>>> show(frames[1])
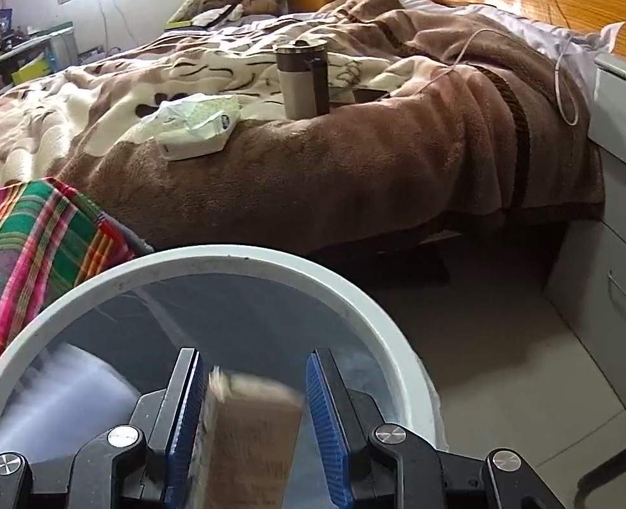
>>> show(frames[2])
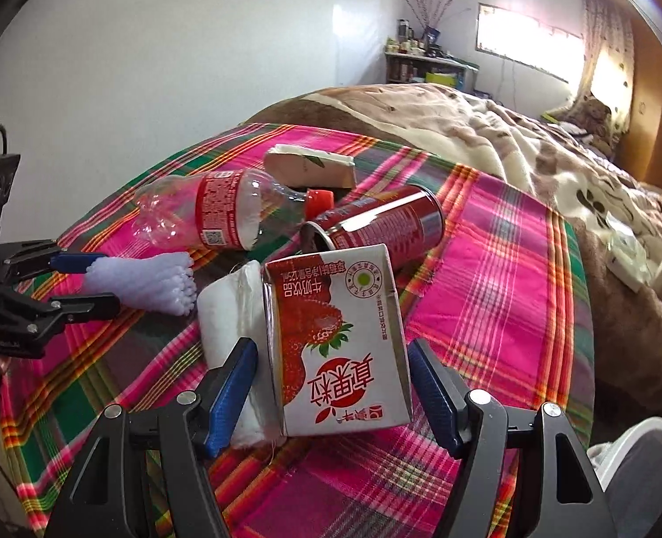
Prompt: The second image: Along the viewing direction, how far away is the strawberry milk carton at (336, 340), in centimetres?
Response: 10.0

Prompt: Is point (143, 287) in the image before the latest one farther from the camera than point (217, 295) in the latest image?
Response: Yes.

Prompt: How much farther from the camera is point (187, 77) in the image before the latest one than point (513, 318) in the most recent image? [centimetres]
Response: 54.5

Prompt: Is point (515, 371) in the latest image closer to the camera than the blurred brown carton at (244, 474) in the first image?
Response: No.

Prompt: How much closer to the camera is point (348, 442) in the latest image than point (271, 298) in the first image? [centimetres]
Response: 12.7

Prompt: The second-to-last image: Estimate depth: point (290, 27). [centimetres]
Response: 110.8

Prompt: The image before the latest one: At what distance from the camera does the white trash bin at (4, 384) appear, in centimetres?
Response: 16.6

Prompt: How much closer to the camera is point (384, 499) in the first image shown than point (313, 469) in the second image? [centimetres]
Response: 3.4

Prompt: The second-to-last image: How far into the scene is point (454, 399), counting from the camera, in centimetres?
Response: 67.3

